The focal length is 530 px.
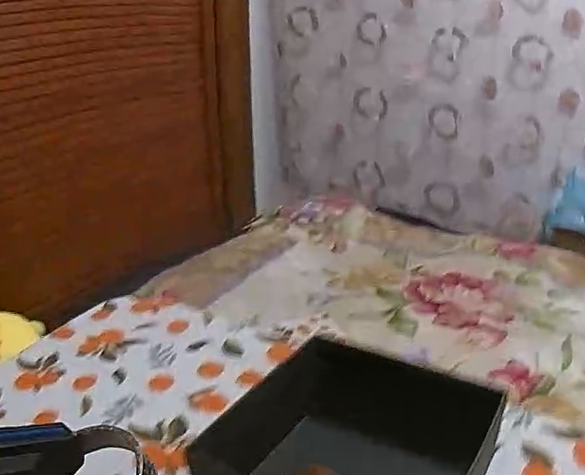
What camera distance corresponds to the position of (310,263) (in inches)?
50.28

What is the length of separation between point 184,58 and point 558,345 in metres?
1.08

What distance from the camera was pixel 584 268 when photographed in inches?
47.96

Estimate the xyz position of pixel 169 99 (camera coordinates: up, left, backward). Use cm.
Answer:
(34.7, 29.7, -125.5)

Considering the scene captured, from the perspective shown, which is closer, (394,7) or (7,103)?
(7,103)

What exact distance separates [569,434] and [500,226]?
187.9 centimetres

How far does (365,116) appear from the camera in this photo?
2.20 meters

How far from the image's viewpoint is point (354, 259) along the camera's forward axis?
1.33m

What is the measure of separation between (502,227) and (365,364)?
1.91m

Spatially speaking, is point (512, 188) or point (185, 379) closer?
point (185, 379)

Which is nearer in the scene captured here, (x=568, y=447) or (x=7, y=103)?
(x=568, y=447)

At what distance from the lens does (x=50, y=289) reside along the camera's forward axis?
101.4cm

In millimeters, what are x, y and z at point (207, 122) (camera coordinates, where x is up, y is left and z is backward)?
(313, 224, -1393)

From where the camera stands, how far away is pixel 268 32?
228.8 cm

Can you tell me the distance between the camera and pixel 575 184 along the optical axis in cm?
183.6

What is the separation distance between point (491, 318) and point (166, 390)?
2.690 feet

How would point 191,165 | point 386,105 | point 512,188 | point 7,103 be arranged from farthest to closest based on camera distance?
point 386,105 > point 512,188 > point 191,165 > point 7,103

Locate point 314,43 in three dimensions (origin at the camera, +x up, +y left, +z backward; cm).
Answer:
(85.1, -8.5, -220.6)

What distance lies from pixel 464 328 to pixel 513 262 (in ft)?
1.29

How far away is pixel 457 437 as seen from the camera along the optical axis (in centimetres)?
28.2

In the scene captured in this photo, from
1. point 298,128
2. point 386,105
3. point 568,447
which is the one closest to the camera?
point 568,447

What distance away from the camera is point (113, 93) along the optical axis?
1102 millimetres

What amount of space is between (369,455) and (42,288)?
2.921 ft
